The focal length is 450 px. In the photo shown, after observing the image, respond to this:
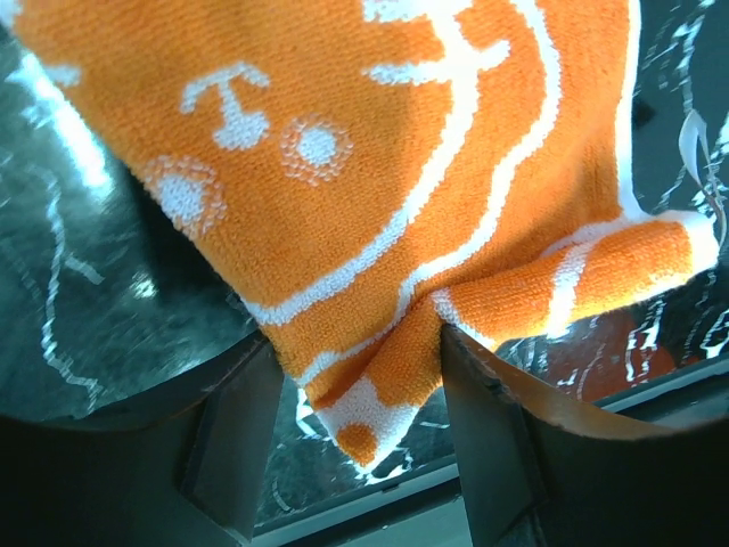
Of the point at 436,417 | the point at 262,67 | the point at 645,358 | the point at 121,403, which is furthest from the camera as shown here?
the point at 645,358

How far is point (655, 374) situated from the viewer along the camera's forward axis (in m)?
0.254

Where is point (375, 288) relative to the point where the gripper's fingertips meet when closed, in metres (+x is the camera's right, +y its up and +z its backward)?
(0.005, 0.016, 0.018)

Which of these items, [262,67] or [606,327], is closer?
[262,67]

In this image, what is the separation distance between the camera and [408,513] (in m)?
0.247

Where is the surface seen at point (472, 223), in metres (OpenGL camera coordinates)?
(0.032, 0.016, -0.134)

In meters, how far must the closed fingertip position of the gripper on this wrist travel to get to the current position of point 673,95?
0.138

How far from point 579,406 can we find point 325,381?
0.076 meters

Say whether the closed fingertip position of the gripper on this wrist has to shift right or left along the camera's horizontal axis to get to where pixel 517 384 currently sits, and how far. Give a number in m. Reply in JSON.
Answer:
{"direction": "right", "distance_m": 0.033}

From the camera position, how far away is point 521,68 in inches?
4.59

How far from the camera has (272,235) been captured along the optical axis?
0.113m

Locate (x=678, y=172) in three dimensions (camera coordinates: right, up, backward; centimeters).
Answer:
(12.4, 4.2, -17.5)

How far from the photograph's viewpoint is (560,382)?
0.744 ft

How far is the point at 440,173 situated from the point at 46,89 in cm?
9.6

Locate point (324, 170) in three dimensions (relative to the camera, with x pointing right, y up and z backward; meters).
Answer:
(-0.011, 0.027, -0.112)

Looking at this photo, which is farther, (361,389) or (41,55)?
(361,389)

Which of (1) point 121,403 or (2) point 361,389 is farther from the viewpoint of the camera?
(2) point 361,389

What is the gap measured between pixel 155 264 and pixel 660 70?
173 mm

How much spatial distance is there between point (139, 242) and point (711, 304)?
273mm

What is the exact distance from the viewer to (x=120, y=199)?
114mm

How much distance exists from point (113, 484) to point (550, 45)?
133 mm

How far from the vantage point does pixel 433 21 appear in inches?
4.10

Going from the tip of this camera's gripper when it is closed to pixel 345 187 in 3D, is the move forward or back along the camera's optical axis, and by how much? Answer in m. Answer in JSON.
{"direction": "back", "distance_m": 0.034}

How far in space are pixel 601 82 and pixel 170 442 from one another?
0.454ft

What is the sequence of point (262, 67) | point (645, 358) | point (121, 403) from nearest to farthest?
1. point (121, 403)
2. point (262, 67)
3. point (645, 358)

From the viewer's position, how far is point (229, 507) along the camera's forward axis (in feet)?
0.295

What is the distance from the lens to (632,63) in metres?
0.129
